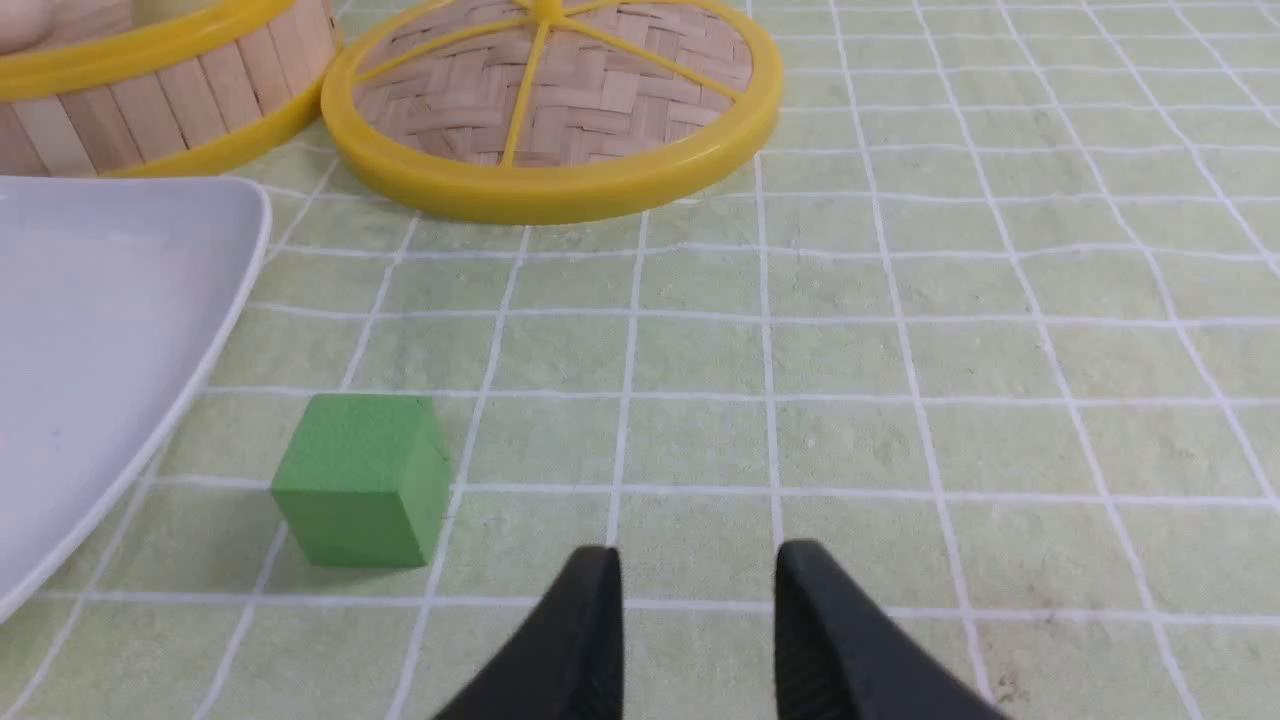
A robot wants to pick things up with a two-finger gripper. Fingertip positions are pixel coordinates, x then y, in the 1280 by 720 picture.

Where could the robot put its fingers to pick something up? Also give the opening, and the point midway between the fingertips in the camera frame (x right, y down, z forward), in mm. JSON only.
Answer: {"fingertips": [[295, 586], [445, 428]], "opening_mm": 65, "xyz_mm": [-82, 36, 264]}

